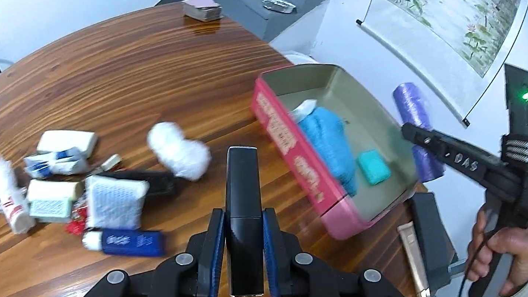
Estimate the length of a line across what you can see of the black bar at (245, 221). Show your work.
True size ≈ 1.8 cm
Endpoints: (225, 221), (262, 221)
Size in the image = 262 - 225 = 37 px
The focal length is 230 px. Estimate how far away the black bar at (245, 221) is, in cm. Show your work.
Distance = focal length × true size / size in the image = 230 × 1.8 / 37 = 11.2 cm
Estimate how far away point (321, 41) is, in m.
1.294
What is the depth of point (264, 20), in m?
1.117
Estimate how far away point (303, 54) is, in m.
1.412
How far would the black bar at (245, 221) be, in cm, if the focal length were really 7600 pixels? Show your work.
Distance = focal length × true size / size in the image = 7600 × 1.8 / 37 = 369.7 cm
